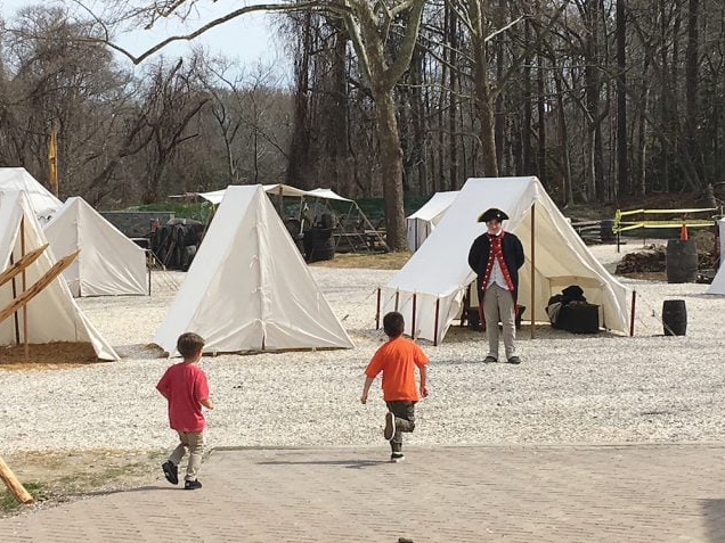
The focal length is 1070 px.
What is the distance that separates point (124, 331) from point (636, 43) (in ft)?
141

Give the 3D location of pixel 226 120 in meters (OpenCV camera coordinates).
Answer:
(-8.58, -9.55, 67.45)

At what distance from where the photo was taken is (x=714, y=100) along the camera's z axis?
163 ft

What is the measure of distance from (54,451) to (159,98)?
48.6 metres

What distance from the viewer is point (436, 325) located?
44.7ft

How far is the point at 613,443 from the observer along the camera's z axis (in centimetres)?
768

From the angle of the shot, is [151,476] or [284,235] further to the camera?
[284,235]

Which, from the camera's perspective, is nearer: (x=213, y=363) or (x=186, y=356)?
(x=186, y=356)

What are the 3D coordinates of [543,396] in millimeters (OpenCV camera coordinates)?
(1670, 1159, 9896)

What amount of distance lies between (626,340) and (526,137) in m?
38.7

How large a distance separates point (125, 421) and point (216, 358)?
12.5 feet

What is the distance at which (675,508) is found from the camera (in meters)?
5.75

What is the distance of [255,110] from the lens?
63283 millimetres

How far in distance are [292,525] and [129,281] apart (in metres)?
18.4

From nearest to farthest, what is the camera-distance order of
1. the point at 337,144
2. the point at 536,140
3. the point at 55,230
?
1. the point at 55,230
2. the point at 337,144
3. the point at 536,140

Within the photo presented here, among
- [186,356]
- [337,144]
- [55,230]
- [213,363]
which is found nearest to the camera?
[186,356]

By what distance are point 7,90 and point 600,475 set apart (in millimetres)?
45773

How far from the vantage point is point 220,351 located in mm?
12998

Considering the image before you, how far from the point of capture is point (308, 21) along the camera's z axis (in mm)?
42896

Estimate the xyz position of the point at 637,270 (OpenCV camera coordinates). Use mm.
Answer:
(6893, -28, 26794)

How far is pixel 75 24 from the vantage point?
31.0m

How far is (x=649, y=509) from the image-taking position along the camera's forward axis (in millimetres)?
5775

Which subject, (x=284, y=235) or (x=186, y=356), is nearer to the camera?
(x=186, y=356)
